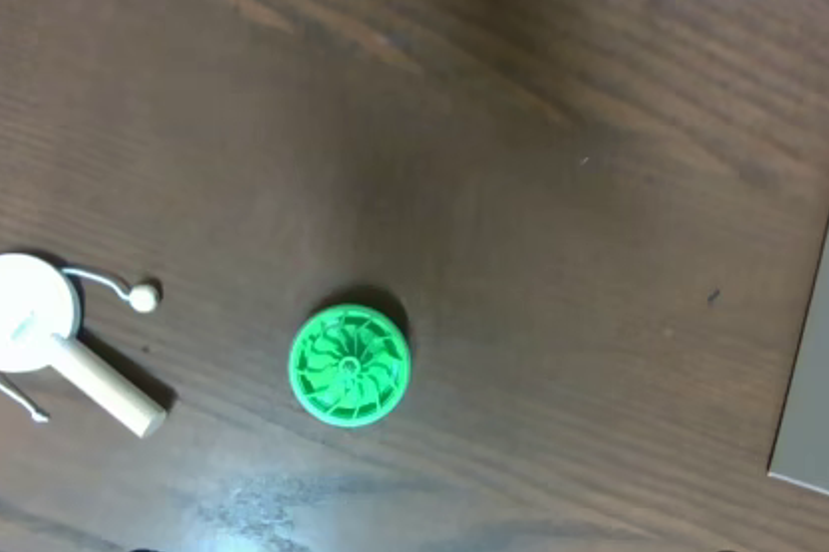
The real-world width of the green round toy at pixel (351, 357) is close to 5.1 cm.
